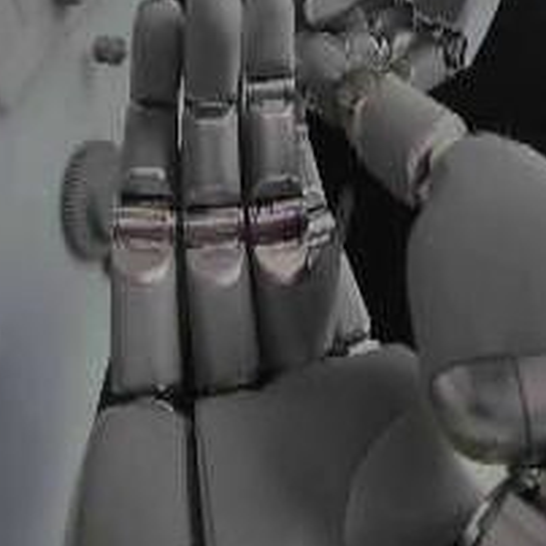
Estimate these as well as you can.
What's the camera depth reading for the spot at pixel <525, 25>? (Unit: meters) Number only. 1.098
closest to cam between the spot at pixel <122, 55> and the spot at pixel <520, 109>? spot at pixel <122, 55>
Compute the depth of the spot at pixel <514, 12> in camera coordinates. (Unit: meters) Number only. 1.131
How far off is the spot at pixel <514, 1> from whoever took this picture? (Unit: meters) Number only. 1.163
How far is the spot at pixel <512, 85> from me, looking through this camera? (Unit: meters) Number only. 0.985
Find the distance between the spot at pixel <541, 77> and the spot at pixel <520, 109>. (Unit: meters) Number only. 0.226
